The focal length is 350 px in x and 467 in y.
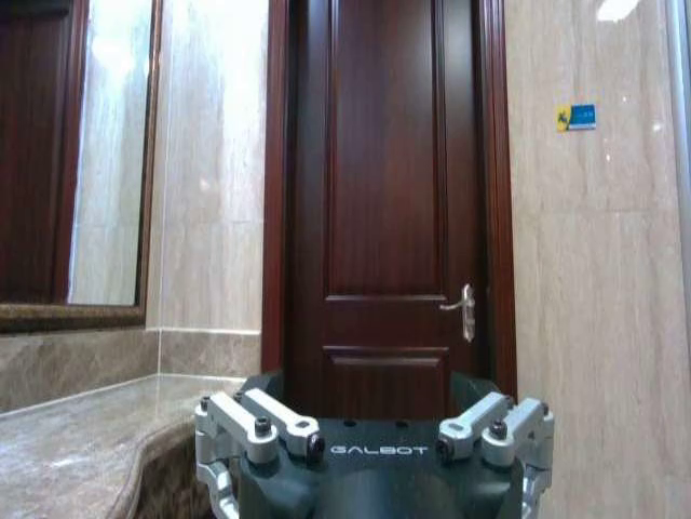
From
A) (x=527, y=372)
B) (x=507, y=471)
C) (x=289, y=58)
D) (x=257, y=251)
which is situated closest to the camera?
(x=507, y=471)

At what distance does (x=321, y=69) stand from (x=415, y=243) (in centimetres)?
63.0

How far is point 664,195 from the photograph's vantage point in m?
1.122

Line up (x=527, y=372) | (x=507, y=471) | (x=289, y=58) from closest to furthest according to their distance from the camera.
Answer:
(x=507, y=471), (x=527, y=372), (x=289, y=58)

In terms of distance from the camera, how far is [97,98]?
134.1 centimetres

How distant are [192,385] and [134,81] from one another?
902mm

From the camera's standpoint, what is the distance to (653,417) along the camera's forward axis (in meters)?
1.058

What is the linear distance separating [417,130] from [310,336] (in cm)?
69.6

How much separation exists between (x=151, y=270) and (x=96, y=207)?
32.0cm

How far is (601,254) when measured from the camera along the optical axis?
1.120 meters

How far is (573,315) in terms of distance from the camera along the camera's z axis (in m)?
1.110

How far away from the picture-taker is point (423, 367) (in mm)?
1233

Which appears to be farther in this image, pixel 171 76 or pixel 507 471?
pixel 171 76

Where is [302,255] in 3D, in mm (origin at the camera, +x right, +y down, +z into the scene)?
(-182, -20, 1305)

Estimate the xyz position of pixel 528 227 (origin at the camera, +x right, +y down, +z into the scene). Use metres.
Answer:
(0.577, -0.086, 1.149)

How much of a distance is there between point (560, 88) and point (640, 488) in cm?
96.5

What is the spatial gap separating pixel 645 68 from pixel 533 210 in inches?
20.23

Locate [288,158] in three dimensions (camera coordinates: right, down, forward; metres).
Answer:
(-0.230, -0.284, 1.277)

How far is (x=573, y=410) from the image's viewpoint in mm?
1081

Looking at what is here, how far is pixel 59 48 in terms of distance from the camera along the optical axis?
1379 mm

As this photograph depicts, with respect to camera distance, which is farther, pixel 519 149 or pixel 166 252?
pixel 166 252

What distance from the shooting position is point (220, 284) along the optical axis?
123.7 centimetres
